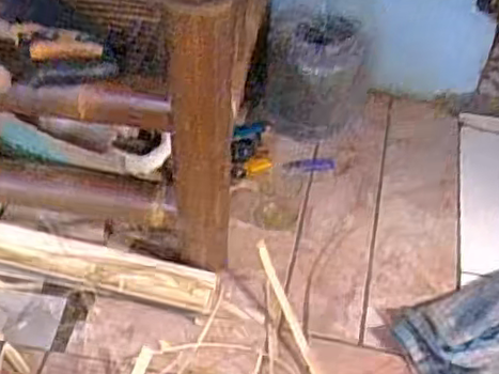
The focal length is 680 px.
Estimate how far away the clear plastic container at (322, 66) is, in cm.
124.1
